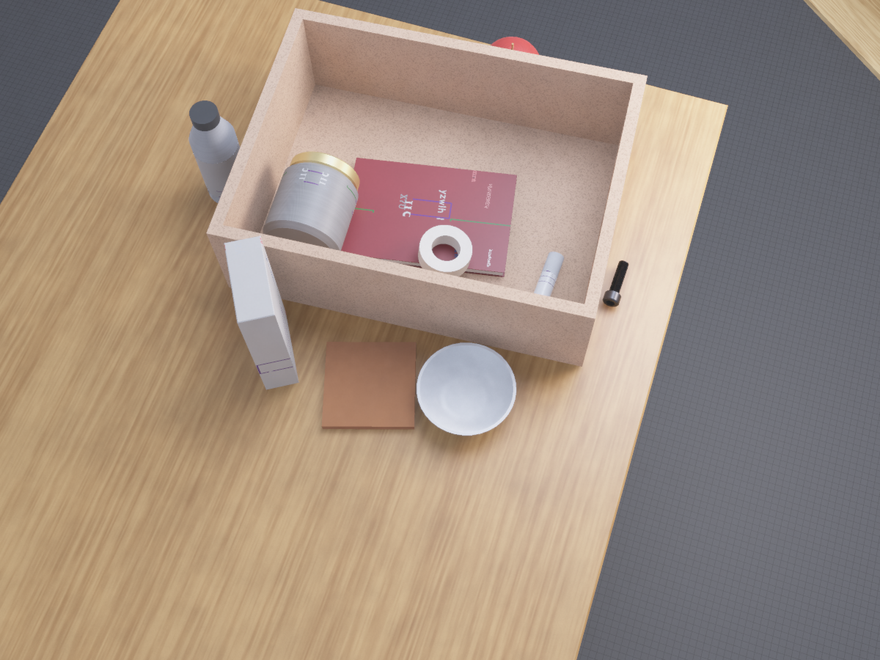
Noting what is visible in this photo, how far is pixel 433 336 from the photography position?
117.1cm

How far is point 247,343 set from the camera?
3.403ft

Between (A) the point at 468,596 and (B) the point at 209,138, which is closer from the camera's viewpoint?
(A) the point at 468,596

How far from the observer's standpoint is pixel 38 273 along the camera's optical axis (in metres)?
1.21

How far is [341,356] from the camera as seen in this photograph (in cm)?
115.3

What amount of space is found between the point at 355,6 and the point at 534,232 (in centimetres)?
120.0

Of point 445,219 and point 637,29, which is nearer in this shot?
point 445,219

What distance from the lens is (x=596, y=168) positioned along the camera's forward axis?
1255 mm

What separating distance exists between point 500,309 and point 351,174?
0.790 ft

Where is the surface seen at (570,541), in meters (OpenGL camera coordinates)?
(0.131, -0.211, -1.074)

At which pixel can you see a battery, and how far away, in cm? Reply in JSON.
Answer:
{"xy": [549, 273], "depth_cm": 117.7}

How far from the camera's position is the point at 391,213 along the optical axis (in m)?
1.22

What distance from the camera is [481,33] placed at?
2.21 meters

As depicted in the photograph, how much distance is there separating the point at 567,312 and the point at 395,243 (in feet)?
0.81

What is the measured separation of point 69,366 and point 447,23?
1322mm

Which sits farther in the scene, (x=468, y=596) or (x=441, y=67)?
(x=441, y=67)

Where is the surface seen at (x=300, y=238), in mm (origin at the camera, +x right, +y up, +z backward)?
(-149, 98, -1149)

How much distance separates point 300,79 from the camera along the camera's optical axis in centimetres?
124.6

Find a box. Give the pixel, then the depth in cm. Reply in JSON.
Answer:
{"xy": [260, 312], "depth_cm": 99.8}
